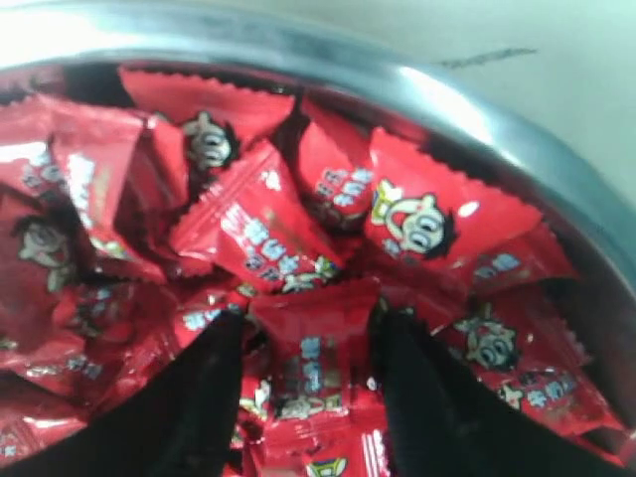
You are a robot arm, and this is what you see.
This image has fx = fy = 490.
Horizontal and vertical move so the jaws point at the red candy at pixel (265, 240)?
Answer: Left: 1.0cm / up: 3.2cm.
